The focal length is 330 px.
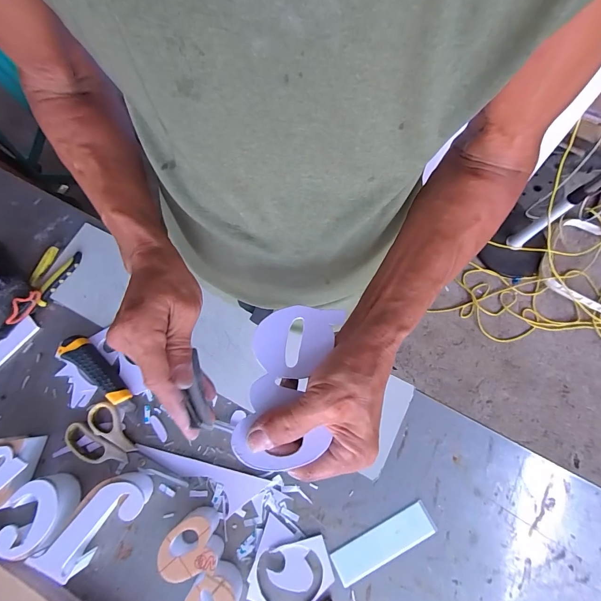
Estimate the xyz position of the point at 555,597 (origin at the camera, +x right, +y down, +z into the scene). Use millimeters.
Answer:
(306, 356, 393)

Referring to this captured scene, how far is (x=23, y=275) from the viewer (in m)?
0.534

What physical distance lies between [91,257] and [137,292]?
0.377 meters

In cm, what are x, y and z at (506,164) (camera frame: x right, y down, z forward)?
(17.8, -11.8, 28.9)

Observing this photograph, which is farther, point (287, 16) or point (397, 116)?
point (397, 116)

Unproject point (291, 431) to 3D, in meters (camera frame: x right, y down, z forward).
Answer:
(-0.006, 0.090, 0.224)

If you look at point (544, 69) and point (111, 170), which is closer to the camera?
point (544, 69)

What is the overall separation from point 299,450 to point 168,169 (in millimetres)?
267

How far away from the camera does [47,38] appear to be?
265mm

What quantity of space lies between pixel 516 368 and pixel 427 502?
0.997 metres

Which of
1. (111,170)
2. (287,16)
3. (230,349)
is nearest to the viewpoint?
(287,16)

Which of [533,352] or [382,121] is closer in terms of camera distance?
[382,121]

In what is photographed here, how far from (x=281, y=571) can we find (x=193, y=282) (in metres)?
0.382

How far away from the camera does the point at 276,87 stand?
197mm

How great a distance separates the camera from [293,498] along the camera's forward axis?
435 mm

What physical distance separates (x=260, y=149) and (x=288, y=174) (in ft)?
0.104

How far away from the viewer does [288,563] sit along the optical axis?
41.0cm

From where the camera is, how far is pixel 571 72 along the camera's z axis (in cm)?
20.8

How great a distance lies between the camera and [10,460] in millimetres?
419

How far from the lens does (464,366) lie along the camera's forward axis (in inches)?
47.55

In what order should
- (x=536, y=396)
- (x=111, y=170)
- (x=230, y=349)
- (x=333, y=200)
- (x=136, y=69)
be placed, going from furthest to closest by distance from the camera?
(x=536, y=396), (x=230, y=349), (x=111, y=170), (x=333, y=200), (x=136, y=69)

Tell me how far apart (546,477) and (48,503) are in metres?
0.640

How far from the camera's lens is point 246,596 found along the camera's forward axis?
401mm
